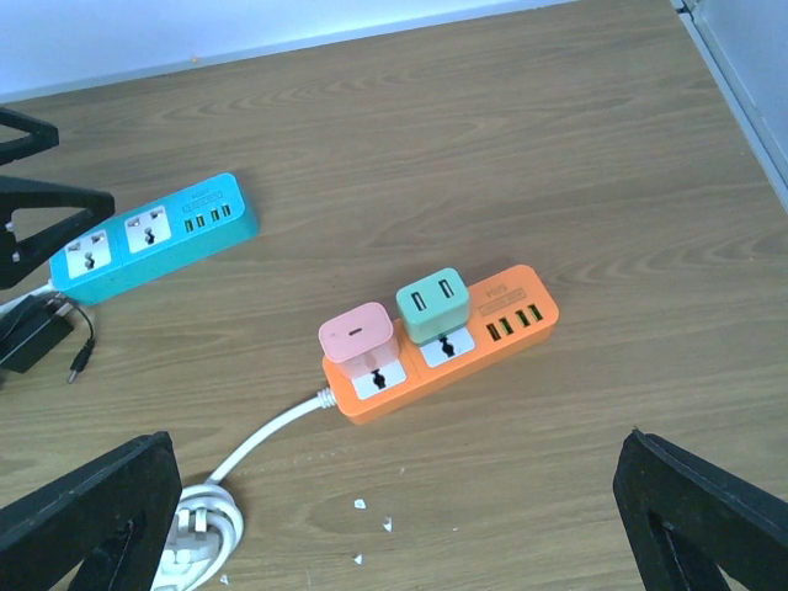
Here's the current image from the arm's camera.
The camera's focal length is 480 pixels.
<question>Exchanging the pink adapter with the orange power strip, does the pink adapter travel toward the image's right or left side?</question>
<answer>right</answer>
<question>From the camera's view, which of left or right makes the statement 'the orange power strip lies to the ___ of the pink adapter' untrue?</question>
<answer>left</answer>
